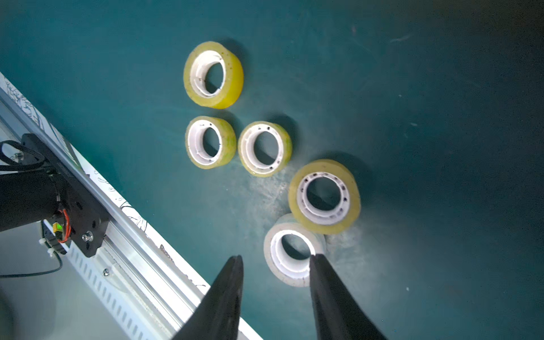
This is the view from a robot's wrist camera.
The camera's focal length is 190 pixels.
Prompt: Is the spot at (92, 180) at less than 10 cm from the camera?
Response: No

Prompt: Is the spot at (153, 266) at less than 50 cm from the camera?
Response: Yes

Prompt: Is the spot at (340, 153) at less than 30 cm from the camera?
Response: Yes

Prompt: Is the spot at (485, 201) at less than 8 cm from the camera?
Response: No

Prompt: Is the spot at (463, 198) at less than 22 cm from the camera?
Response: Yes

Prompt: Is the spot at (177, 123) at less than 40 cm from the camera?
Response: Yes

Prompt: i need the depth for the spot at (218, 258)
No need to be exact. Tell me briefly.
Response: Estimated at 19 cm.

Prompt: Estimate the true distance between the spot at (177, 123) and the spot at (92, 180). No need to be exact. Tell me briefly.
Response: 16 cm

